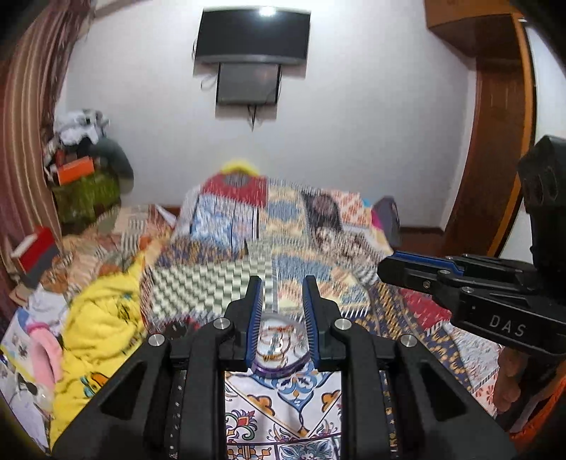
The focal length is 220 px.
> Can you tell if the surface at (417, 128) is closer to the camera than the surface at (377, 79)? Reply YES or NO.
NO
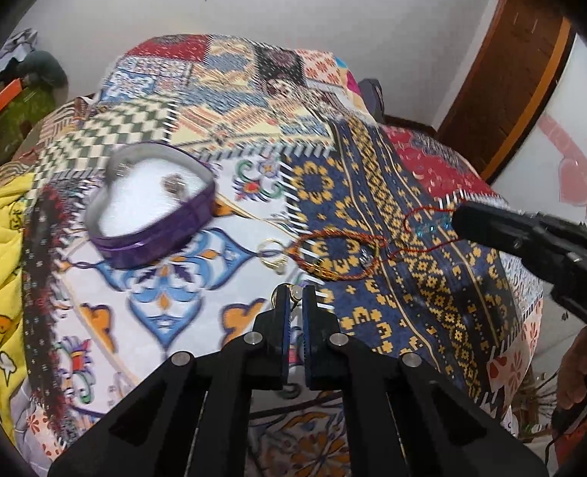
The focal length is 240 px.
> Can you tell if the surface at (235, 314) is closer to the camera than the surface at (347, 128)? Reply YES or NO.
YES
